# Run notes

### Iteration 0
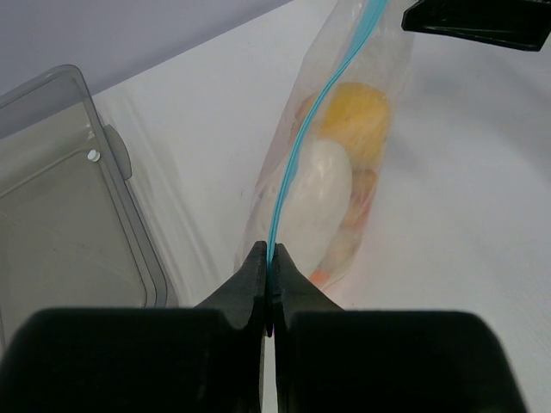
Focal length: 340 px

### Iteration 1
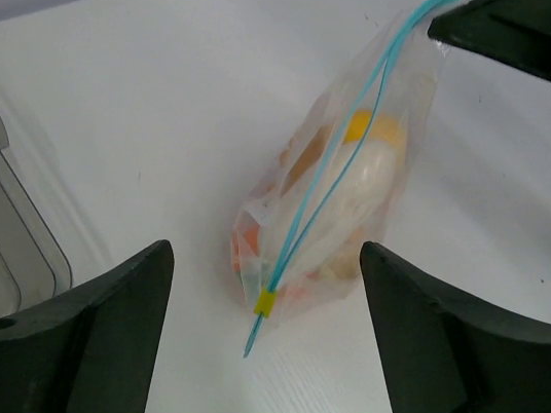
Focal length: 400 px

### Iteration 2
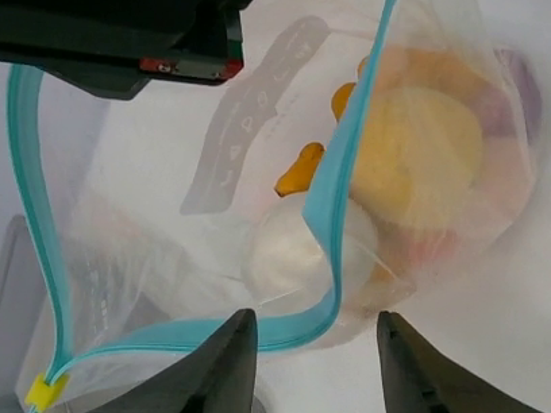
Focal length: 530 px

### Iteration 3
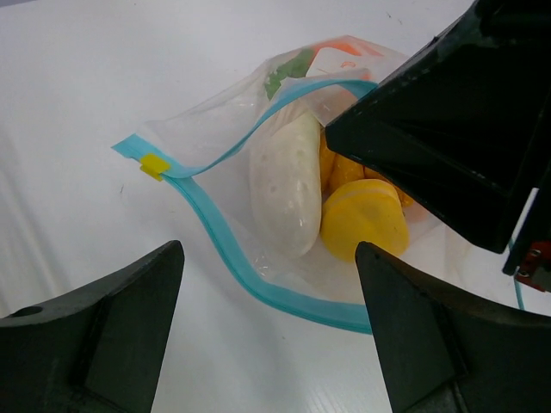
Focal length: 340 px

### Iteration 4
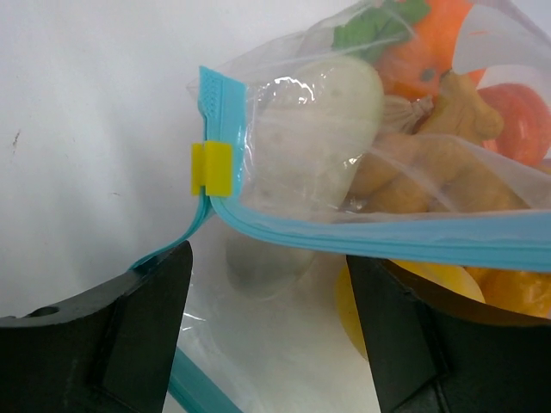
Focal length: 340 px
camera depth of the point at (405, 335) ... 8.9 cm
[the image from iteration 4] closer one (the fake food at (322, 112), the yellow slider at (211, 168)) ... the yellow slider
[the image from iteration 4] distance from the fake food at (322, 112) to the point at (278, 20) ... 10.2 cm
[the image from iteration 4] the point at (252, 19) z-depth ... 23.2 cm
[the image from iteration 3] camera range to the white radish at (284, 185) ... 21.6 cm
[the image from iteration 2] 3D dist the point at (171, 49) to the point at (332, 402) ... 35.4 cm
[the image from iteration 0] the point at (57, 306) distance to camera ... 40.5 cm
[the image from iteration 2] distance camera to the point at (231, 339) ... 11.3 cm
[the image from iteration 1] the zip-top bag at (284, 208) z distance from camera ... 28.9 cm
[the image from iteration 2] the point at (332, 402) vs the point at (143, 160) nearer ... the point at (332, 402)
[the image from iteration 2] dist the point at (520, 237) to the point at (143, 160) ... 43.0 cm
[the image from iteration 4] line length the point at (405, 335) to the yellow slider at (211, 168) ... 7.0 cm
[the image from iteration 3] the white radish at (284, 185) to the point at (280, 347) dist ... 11.9 cm
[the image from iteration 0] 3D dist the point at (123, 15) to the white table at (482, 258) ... 57.5 cm
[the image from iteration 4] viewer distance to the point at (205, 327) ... 16.2 cm
